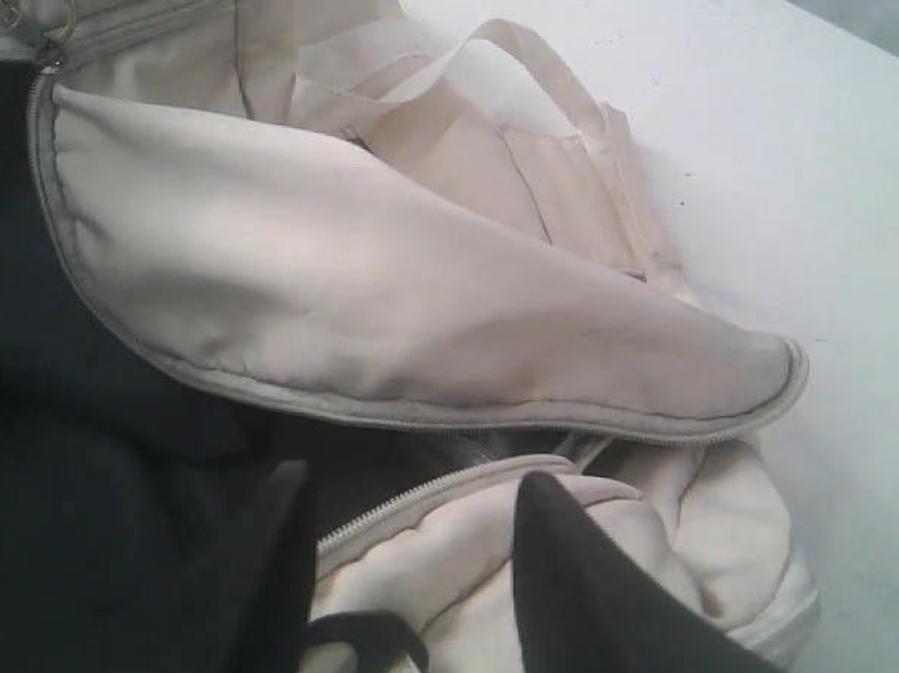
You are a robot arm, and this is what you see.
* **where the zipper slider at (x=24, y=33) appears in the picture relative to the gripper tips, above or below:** above
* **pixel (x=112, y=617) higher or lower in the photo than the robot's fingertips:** lower
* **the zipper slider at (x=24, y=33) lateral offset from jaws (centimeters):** 17.1 to the left
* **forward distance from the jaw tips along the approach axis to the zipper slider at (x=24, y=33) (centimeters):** 25.4
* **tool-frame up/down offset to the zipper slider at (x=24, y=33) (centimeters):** 7.9 up
